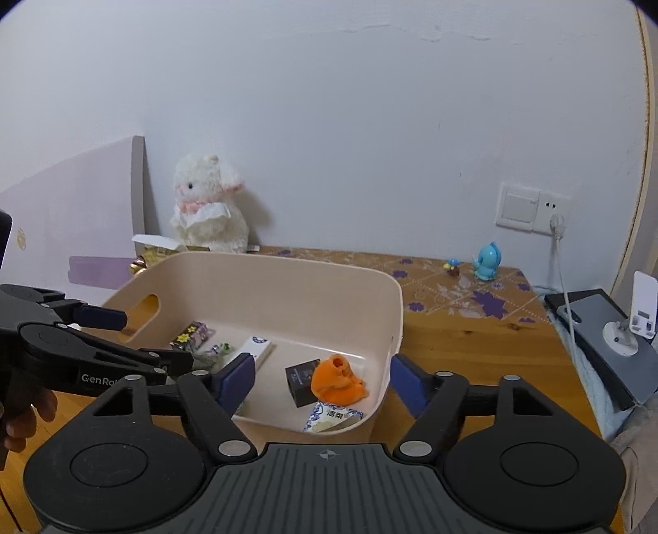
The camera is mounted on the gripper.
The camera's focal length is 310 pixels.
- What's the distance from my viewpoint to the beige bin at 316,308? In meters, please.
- about 0.346 meters
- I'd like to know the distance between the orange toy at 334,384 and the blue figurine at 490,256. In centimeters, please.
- about 37.5 centimeters
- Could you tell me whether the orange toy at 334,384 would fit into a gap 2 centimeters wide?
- no
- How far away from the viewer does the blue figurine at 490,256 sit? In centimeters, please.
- about 48.6 centimeters
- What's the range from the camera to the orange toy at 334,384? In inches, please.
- about 11.0 inches
